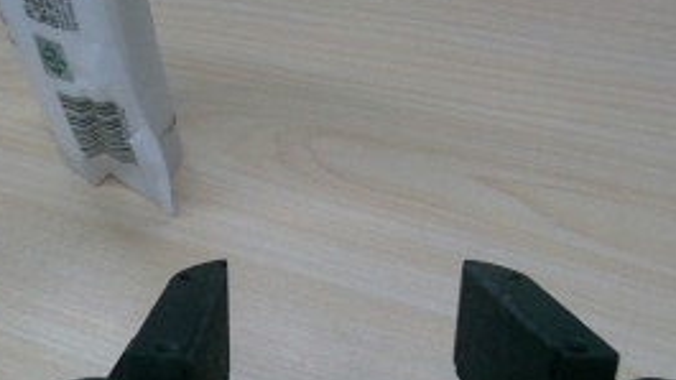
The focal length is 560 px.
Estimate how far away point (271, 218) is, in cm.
20.4
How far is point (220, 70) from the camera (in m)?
0.270
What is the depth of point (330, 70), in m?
0.268
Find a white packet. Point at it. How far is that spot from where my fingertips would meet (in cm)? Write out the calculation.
Where the fingertips would meet: pixel (341, 310), depth ≈ 11.2 cm
White packet: pixel (75, 14), depth ≈ 15.0 cm
Ahead = object depth − fingertip depth = 15.0 − 11.2 = 3.8 cm
Right of the fingertips ≈ -6.9 cm
Down from the fingertips ≈ -7.8 cm
Straight-line distance = √(ahead² + right² + down²) = √(3.8² + (-6.9)² + (-7.8)²) = 11.1 cm
